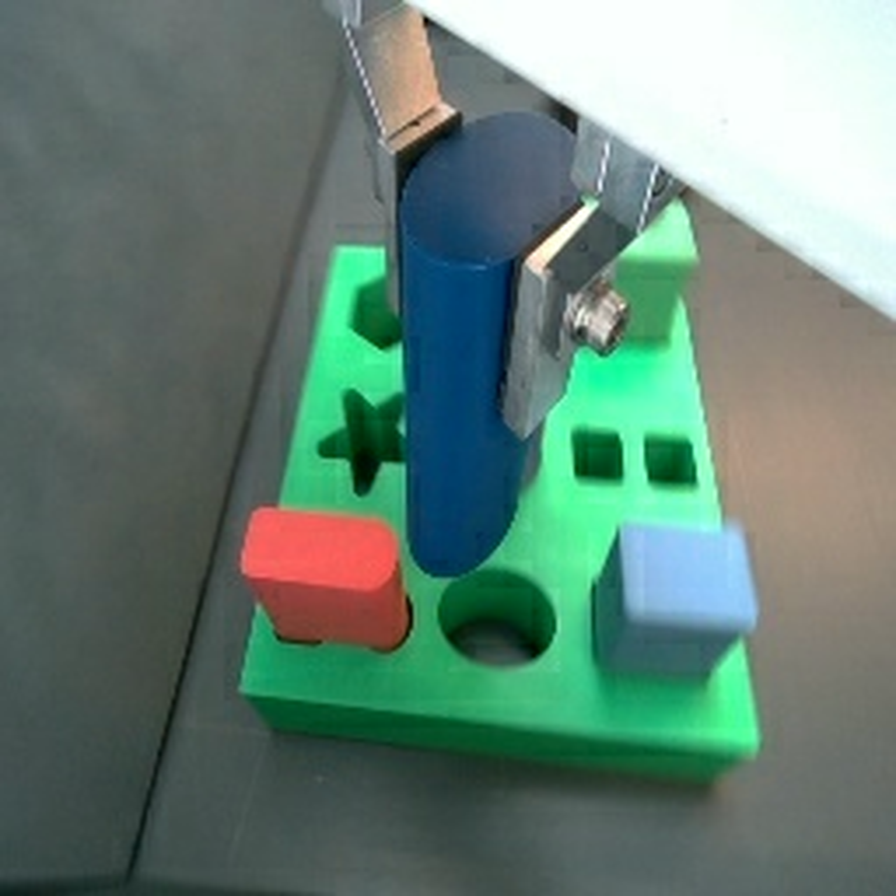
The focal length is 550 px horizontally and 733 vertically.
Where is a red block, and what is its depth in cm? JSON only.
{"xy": [320, 575], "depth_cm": 21.6}
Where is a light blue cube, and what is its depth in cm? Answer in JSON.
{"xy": [666, 600], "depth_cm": 20.8}
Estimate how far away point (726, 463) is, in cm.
35.2
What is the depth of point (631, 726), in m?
0.24
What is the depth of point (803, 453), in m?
0.35
